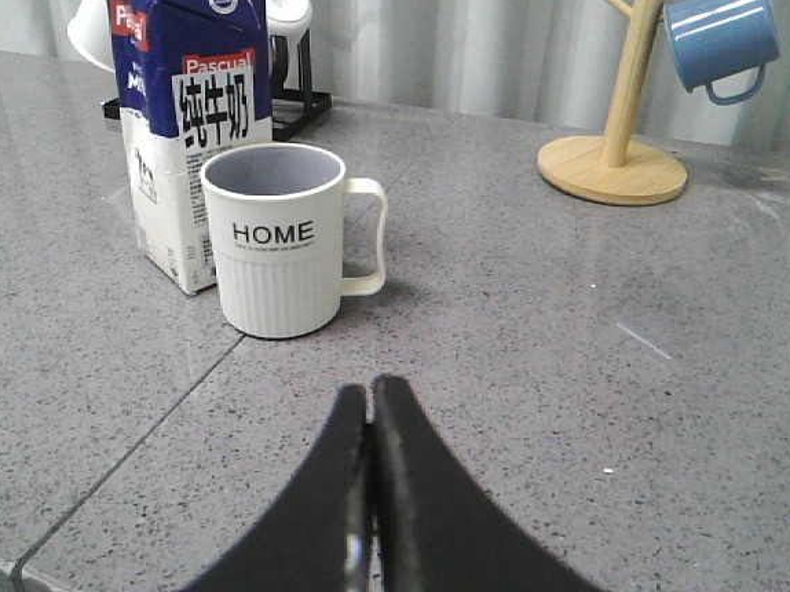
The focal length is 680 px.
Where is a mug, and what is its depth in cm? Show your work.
Position in the image: (288, 179)
Edges: (286, 143), (316, 329)
Size in the image = √((316 - 286)² + (329 - 143)²) = 188 px
True size ≈ 11.5 cm
Distance = focal length · true size / size in the image = 680 · 11.5 / 188 = 41.6 cm
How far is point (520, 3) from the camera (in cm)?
73.7
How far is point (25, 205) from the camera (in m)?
0.56
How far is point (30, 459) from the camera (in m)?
0.33
